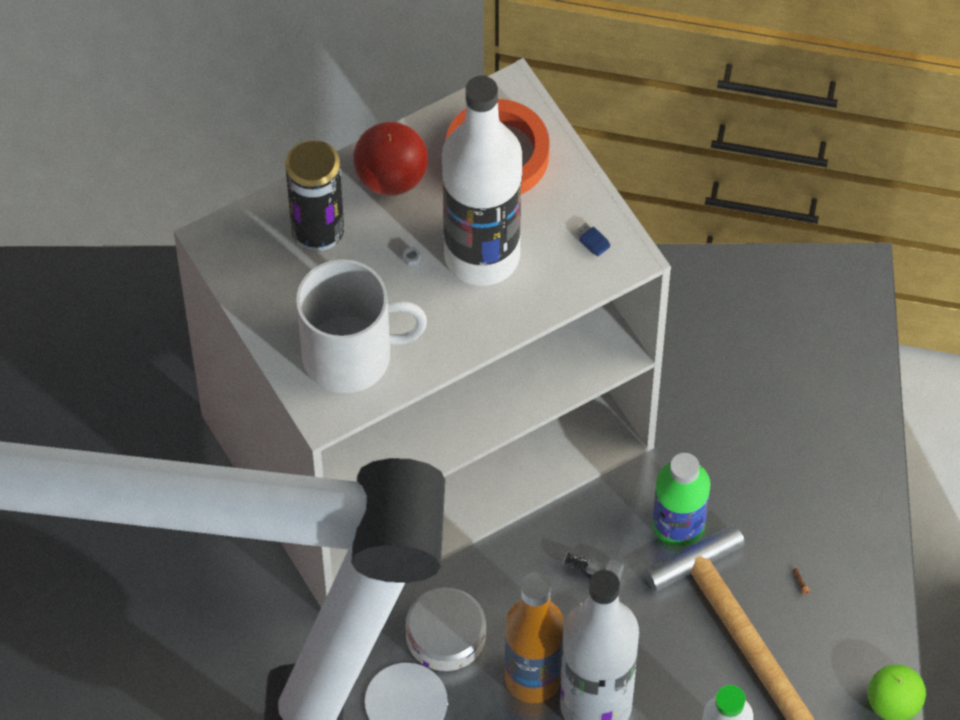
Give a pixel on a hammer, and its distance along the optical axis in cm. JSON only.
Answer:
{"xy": [729, 611], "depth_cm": 374.2}

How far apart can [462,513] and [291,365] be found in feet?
1.40

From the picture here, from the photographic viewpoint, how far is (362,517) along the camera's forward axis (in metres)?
3.08

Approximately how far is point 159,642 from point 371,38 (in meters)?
1.68

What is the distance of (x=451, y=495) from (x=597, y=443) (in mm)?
172

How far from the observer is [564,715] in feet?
12.15

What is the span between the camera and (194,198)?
5.09m

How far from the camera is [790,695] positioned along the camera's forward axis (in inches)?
145.50

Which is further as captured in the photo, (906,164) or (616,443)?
(906,164)

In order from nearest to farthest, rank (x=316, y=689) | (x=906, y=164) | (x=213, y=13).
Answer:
(x=316, y=689) < (x=906, y=164) < (x=213, y=13)

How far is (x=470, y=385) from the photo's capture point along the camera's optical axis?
3.67 m

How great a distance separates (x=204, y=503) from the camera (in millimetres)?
3107

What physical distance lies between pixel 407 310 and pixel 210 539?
53.9 cm

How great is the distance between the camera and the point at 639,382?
148.24 inches

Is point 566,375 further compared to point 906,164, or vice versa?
point 906,164

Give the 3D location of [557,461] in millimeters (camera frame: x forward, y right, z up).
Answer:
(3846, 85, -111)

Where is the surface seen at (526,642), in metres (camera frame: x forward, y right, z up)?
(3.592, 0.047, -0.288)

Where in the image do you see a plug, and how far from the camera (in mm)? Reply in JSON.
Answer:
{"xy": [593, 239], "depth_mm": 3517}

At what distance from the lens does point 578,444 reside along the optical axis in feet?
12.65
